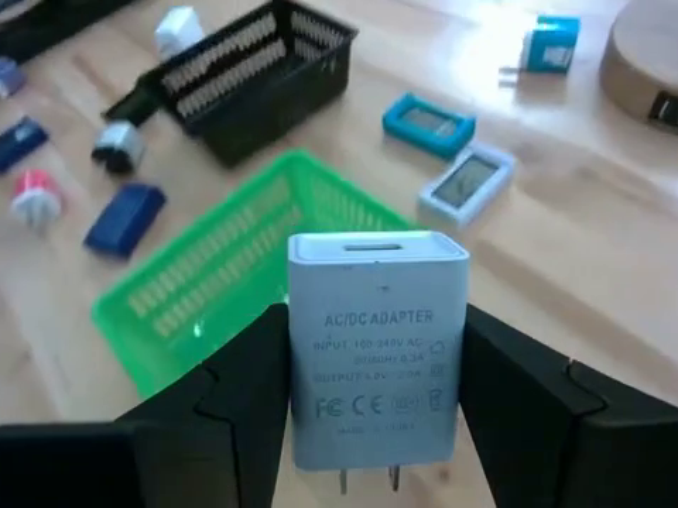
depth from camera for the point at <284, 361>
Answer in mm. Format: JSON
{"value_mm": 89}

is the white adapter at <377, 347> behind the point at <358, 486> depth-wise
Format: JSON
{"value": false}

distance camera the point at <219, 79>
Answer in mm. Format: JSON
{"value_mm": 414}

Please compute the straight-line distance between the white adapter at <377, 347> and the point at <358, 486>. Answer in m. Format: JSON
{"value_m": 0.167}

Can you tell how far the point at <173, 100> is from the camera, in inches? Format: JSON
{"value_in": 15.6}

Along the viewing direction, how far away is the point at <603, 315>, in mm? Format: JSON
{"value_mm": 252}

